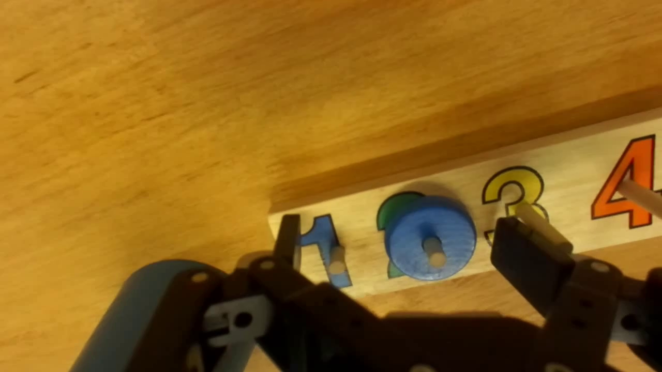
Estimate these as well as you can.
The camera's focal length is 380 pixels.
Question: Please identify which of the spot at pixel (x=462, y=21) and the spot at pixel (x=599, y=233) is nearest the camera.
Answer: the spot at pixel (x=462, y=21)

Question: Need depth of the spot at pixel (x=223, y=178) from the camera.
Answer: 17.3 centimetres

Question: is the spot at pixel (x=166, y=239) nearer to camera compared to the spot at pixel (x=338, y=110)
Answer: no

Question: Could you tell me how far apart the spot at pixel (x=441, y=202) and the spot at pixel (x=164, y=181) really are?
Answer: 12.4 centimetres

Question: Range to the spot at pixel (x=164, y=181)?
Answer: 17.4 centimetres

